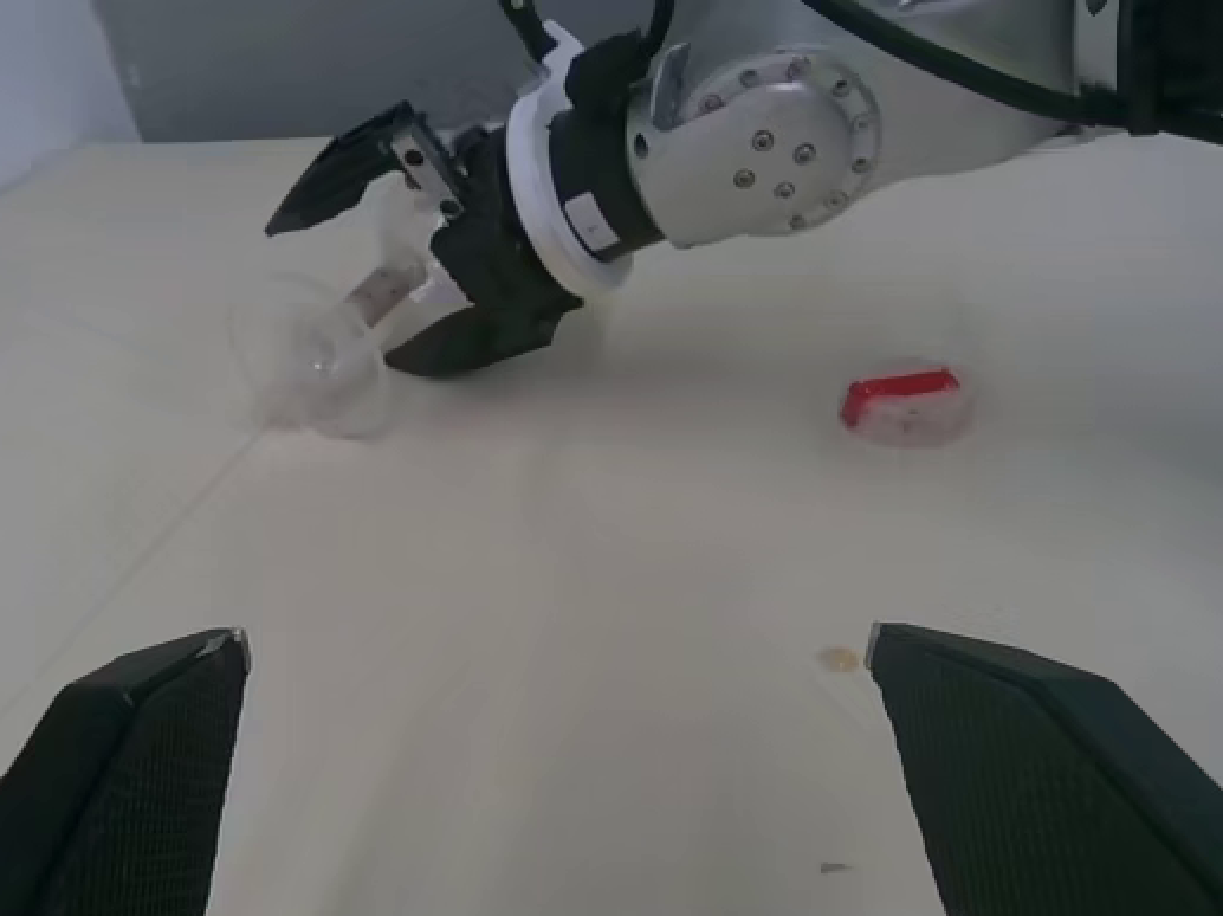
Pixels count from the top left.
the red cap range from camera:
28 cm
